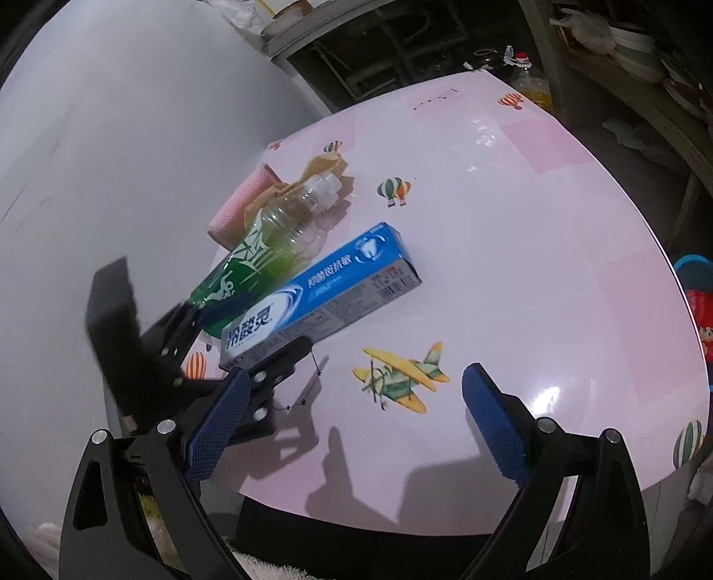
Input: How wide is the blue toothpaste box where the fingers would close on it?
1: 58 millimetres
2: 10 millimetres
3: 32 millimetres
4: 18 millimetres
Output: 1
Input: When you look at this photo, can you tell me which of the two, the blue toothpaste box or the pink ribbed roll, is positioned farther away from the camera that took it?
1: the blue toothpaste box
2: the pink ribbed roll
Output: 2
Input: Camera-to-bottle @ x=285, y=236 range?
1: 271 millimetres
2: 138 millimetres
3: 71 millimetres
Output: 1
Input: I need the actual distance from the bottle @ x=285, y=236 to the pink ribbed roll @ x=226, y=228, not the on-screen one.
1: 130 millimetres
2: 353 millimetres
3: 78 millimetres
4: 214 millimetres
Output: 3
